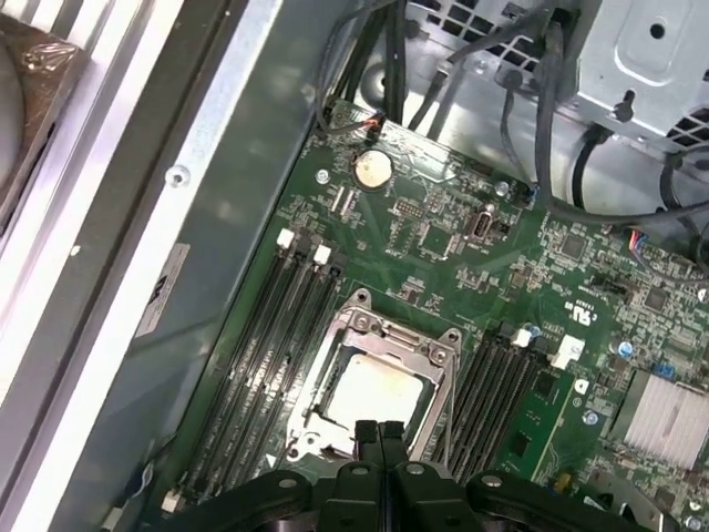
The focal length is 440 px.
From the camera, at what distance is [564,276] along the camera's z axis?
25.0 centimetres

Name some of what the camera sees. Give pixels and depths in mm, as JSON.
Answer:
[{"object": "round coin battery", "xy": [370, 167], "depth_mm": 238}]

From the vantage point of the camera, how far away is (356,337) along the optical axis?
0.236 m

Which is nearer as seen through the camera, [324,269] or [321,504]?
[321,504]

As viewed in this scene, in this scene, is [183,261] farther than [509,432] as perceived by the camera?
No

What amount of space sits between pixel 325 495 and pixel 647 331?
9.10 inches

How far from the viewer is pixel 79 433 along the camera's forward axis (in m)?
0.091

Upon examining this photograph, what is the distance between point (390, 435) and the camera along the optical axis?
5.58 inches

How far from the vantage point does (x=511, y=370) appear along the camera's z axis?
244mm

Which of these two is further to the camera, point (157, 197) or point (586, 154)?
point (586, 154)

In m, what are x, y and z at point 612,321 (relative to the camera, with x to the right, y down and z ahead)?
(0.150, 0.029, 0.251)

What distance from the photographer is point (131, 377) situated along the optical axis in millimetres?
137

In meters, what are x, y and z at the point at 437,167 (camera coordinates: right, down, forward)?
(0.048, -0.058, 0.246)

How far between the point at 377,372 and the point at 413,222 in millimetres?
85

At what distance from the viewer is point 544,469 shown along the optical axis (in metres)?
0.249

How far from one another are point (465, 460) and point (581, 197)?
0.536 feet

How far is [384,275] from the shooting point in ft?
0.800

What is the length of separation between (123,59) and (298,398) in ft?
0.731
